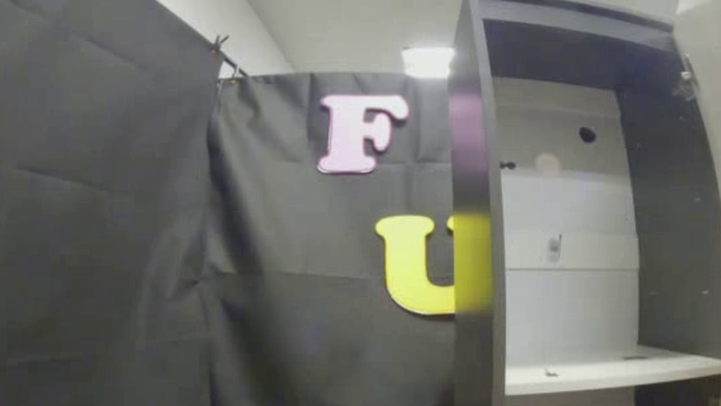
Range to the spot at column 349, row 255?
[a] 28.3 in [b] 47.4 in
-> b
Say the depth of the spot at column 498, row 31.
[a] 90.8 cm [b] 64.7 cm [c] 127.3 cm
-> b
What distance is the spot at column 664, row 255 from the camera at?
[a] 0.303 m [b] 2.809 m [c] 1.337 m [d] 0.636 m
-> d
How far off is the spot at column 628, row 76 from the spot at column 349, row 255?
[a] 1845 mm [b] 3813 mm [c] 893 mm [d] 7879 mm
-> c
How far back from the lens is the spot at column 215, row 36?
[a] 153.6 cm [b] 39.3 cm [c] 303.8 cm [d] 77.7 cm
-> a
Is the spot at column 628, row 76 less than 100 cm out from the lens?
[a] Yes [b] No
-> a
